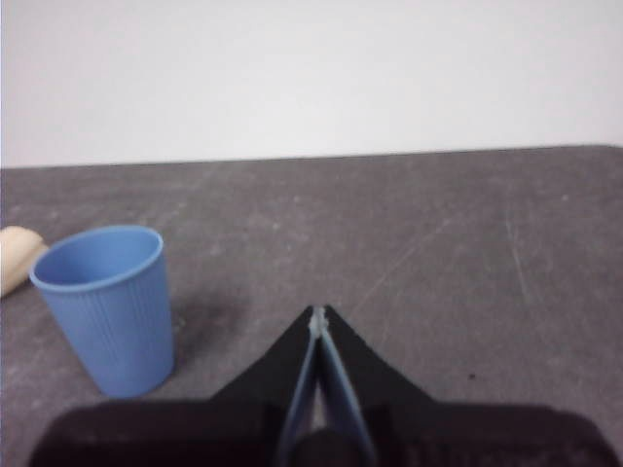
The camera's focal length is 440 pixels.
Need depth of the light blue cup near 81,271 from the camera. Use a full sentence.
The light blue cup near 81,271 appears at a camera distance of 32.4cm.

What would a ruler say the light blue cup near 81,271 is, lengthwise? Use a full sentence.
The span of the light blue cup near 81,271 along its longest direction is 12.2cm.

